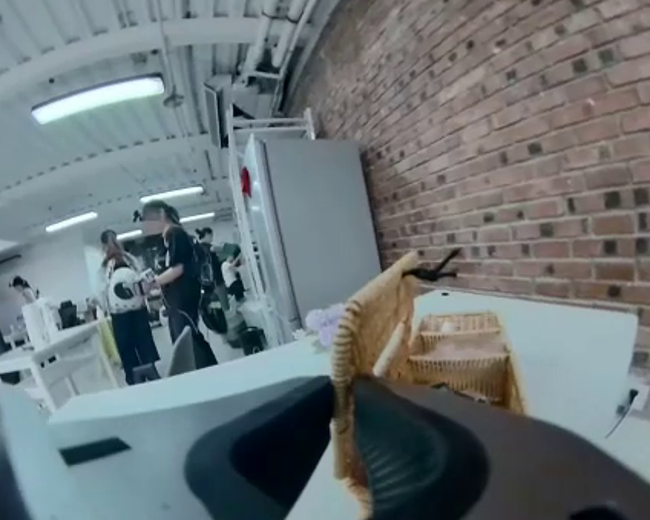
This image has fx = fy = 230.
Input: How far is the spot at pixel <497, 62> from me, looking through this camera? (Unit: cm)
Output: ~46.4 centimeters.
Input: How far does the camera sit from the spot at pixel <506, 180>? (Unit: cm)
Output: ~57.2 centimeters.
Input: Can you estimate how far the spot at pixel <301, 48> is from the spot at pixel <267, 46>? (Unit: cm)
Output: ~30.4 centimeters.
